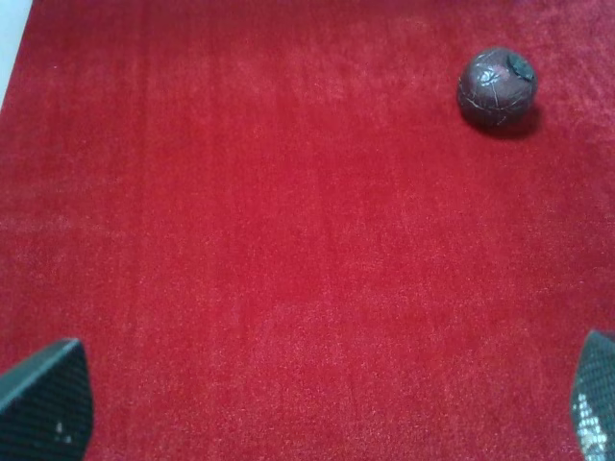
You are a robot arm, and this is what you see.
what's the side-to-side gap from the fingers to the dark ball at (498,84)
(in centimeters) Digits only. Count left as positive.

-14

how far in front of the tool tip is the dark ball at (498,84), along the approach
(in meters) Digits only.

0.34

